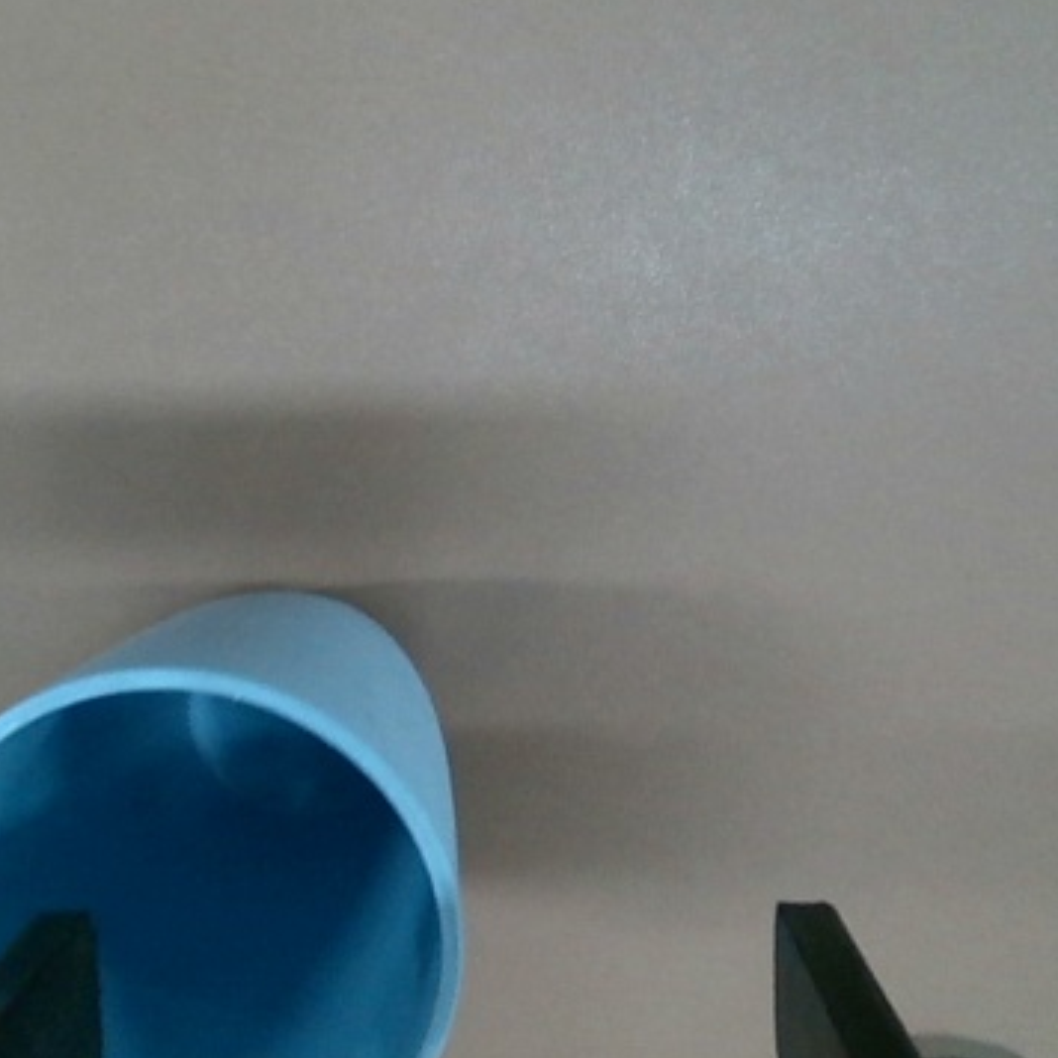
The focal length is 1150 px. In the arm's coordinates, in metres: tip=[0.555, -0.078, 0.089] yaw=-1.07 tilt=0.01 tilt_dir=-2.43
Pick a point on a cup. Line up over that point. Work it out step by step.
Cup: at (230, 789)
Going straight down, the gripper lands at: (437, 928)
Gap right in the image: about -0.050 m
Gap up in the image: about -0.012 m, after correcting for the viewing angle (in raw pixels, the point is above the landing spot)
Image right, in the arm's axes = (cos(yaw), sin(yaw)) = (cos(-1.07), sin(-1.07)) = (0.480, -0.877)
Image up, in the arm's axes = (-sin(yaw), cos(yaw)) = (0.877, 0.480)
Move = gap right * image right + gap up * image up = -0.050 * (0.480, -0.877) + (-0.012) * (0.877, 0.480) = (-0.035, 0.038) m
Goal = tip + move = (0.555, -0.078) + (-0.035, 0.038) = (0.520, -0.040) m
Length of the move = sqrt((-0.035)^2 + 0.038^2) = 0.052 m
Lined up to begin with (within 0.02 m)? 0.052 >= 0.02, so no
